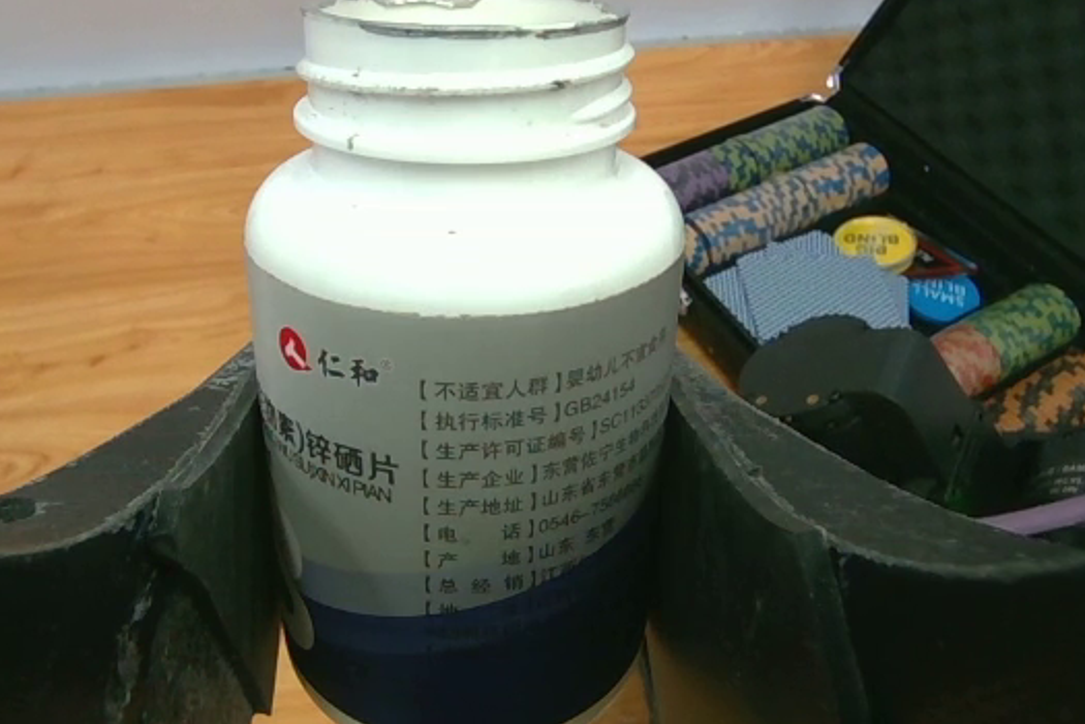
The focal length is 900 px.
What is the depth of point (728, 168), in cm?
58.8
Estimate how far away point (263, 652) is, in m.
0.108
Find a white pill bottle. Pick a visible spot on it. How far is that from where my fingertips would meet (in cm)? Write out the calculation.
Where the fingertips would meet: at (470, 343), depth ≈ 14.9 cm
White pill bottle: at (466, 230), depth ≈ 8.4 cm
Forward = object depth − fingertip depth = 8.4 − 14.9 = -6.5 cm
Right of the fingertips ≈ 0.0 cm
Down from the fingertips ≈ -1.8 cm
Total distance = √(forward² + right² + down²) = √((-6.5)² + 0.0² + (-1.8)²) = 6.7 cm
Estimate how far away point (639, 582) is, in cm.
11.0
